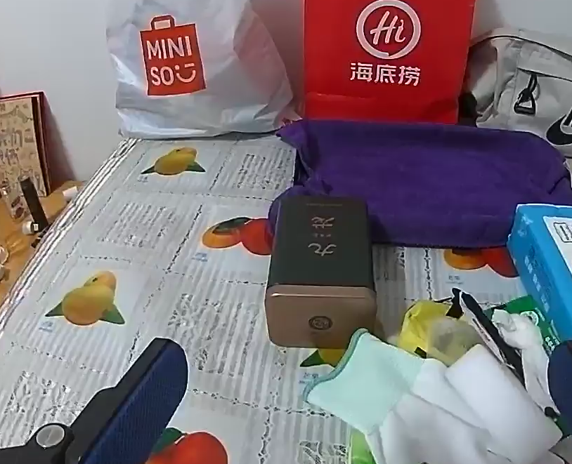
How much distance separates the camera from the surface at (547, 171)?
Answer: 0.465 m.
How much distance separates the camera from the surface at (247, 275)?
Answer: 0.399 m.
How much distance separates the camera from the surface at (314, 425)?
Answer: 0.283 m.
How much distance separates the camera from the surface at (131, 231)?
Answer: 0.451 m.
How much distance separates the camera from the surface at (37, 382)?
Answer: 0.305 m.
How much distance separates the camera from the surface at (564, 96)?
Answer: 0.504 m.
